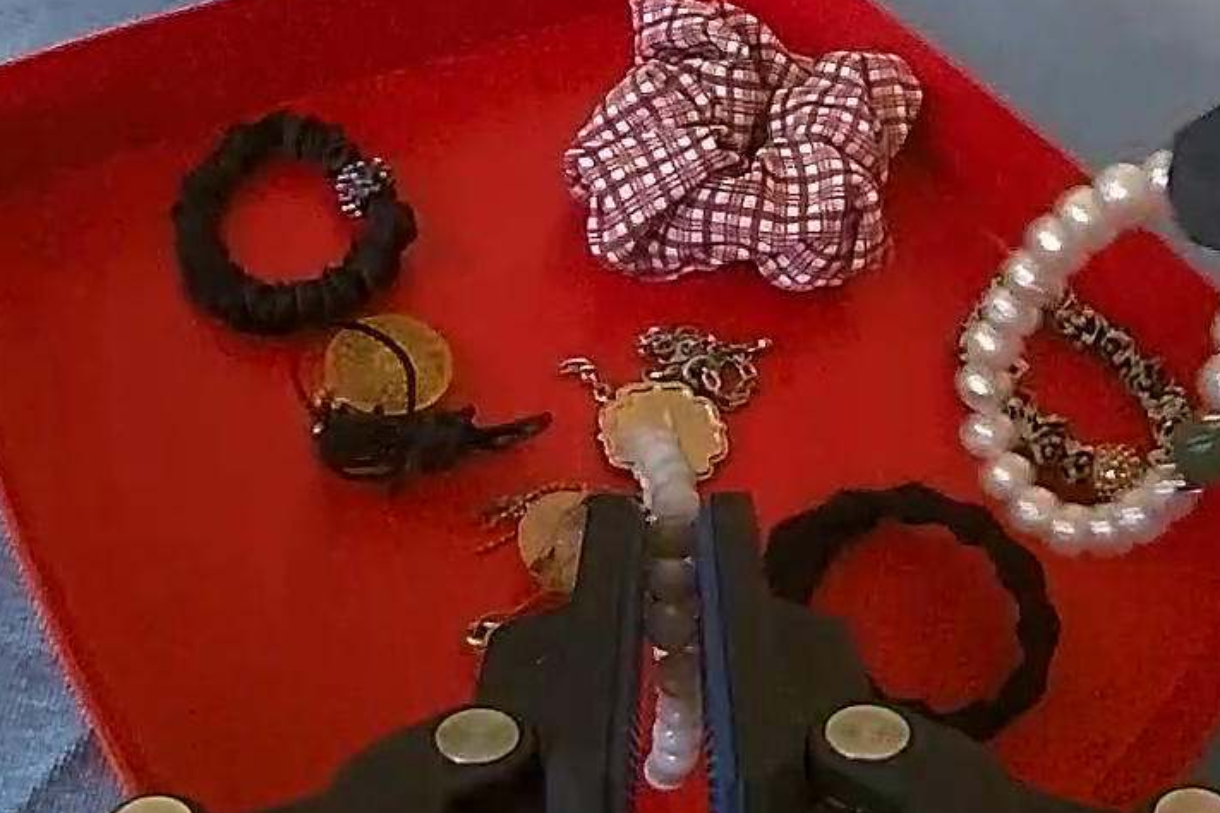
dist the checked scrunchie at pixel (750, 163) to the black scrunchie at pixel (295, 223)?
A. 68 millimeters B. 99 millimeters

B.

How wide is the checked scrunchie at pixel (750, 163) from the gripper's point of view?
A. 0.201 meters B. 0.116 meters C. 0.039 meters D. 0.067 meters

D.

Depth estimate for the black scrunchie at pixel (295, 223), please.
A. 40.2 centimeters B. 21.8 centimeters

B.

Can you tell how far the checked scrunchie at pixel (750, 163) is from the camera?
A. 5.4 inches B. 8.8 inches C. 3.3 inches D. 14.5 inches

B.

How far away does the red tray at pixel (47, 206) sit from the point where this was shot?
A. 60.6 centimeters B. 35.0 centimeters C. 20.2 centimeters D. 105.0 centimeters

C.

